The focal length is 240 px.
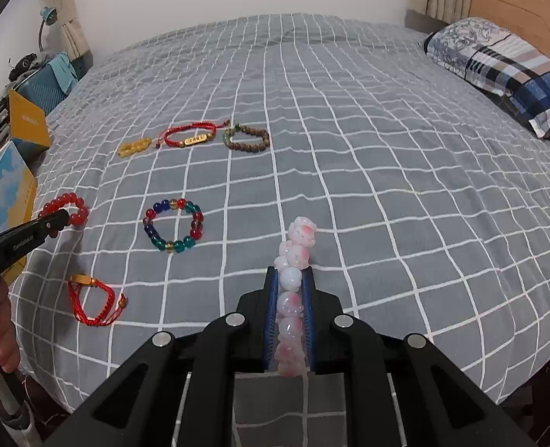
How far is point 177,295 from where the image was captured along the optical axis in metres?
0.163

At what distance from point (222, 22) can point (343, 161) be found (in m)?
1.047

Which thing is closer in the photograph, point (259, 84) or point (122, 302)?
point (122, 302)

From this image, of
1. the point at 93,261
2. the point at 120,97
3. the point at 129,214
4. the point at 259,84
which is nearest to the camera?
the point at 93,261

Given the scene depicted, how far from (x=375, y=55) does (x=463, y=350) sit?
2.625ft

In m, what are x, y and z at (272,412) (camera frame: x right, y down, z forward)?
(-0.004, 0.119, 0.115)

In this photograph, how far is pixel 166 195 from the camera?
0.235 m

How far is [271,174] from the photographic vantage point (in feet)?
0.782

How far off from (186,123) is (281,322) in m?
0.314

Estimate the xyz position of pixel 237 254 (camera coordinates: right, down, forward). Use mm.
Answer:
(-29, 25, 185)

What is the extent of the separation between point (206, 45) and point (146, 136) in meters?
0.662

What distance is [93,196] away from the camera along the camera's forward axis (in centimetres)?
25.1

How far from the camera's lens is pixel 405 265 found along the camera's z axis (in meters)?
0.168

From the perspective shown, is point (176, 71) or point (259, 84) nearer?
point (259, 84)

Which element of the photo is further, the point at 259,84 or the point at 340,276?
the point at 259,84

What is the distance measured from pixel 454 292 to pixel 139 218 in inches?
11.72

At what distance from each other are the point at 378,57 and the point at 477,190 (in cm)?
58.8

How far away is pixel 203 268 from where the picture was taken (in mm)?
178

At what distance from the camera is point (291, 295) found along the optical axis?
113mm

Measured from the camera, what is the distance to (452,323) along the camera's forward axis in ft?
0.416

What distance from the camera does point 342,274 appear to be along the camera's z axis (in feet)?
0.563

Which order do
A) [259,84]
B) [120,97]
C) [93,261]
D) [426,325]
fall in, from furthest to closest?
[120,97]
[259,84]
[93,261]
[426,325]

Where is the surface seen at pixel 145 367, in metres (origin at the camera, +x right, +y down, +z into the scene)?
(-0.039, 0.042, 0.052)
